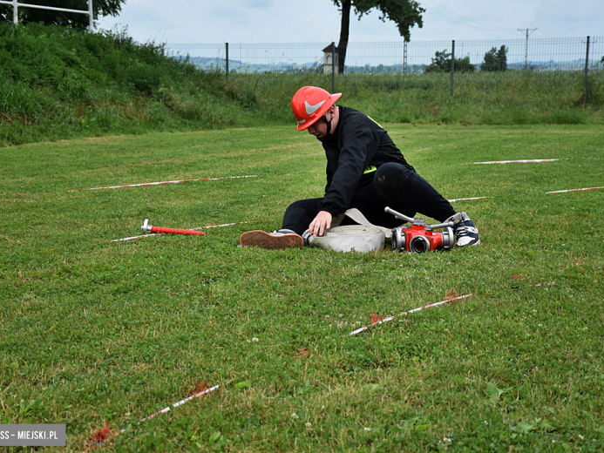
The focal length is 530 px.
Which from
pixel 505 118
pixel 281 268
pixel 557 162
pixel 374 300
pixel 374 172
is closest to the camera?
pixel 374 300

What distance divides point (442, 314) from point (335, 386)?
841mm

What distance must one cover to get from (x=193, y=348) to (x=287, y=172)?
18.1 ft

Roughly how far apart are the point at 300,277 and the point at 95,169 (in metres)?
5.81

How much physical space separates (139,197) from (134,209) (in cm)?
68

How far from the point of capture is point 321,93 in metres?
3.94

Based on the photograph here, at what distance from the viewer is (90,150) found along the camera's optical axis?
1002 centimetres

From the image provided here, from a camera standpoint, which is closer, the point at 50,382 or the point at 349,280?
the point at 50,382

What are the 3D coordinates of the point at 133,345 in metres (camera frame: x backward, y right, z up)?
(-2.42, -0.77, -0.55)

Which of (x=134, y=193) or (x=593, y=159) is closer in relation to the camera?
(x=134, y=193)

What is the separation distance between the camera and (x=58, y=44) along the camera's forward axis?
47.7ft

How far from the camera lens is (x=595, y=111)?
54.9 feet

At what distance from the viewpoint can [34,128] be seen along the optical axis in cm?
1155

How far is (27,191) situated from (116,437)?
17.7 ft

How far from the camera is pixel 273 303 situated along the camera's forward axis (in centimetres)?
287

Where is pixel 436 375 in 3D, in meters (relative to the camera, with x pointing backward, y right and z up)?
(-2.14, 0.54, -0.61)

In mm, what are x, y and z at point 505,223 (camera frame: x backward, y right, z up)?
(-4564, 1757, 26)

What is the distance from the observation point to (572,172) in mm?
7105

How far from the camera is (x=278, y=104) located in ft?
57.2

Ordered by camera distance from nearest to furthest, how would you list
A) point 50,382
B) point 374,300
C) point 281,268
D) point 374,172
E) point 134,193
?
point 50,382, point 374,300, point 281,268, point 374,172, point 134,193

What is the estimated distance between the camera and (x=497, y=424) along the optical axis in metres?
1.82

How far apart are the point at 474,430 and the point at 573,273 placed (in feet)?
5.87

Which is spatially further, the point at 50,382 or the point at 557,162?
the point at 557,162
